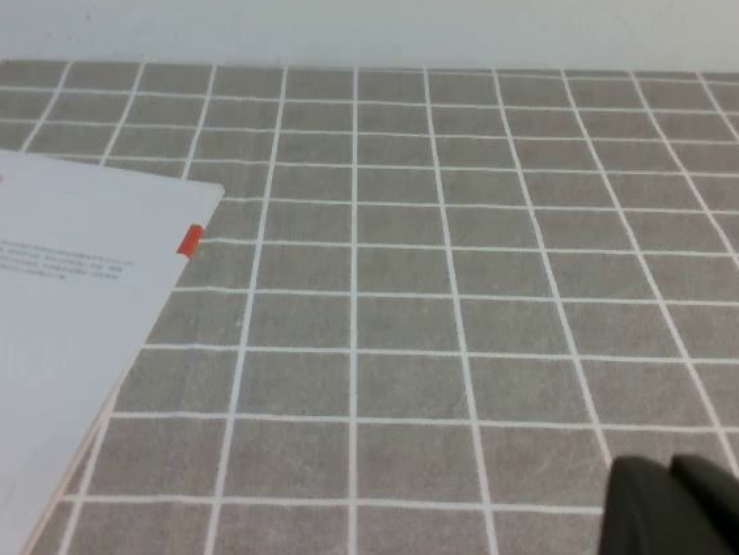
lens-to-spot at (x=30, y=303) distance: 34.9 cm
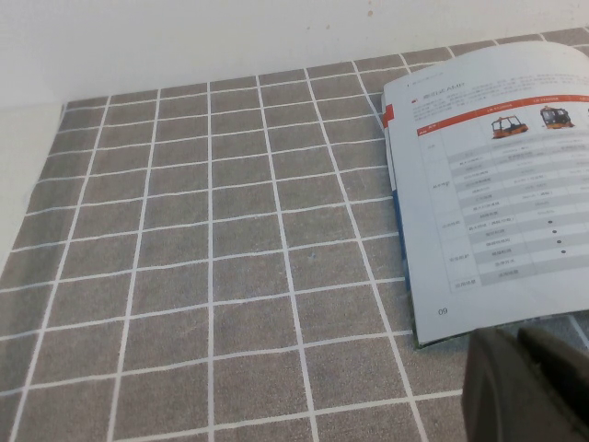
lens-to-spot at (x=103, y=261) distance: 39.1 cm
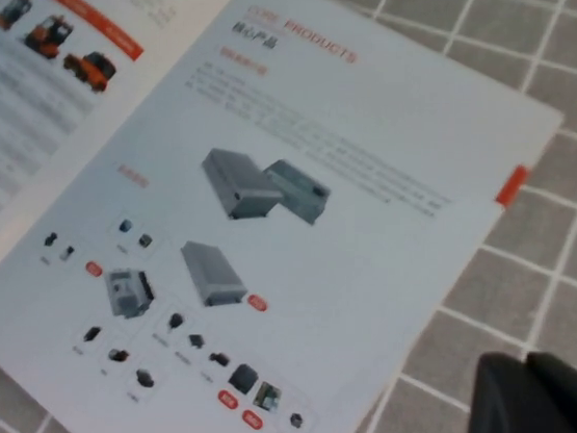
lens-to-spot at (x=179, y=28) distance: 40.2 cm
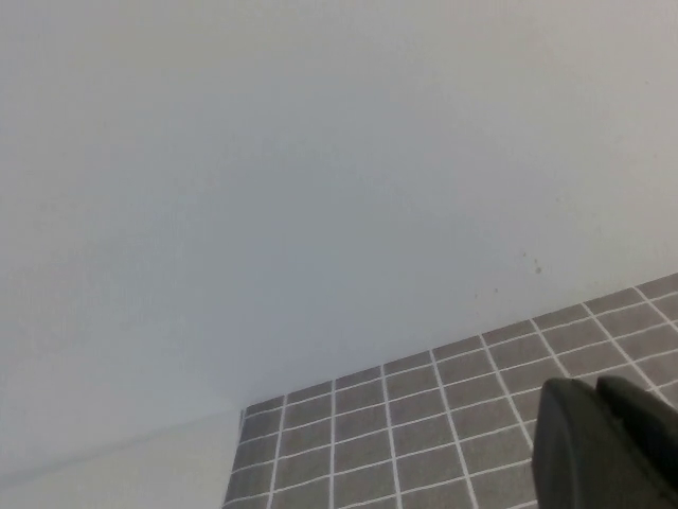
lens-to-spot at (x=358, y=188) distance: 58.3 cm
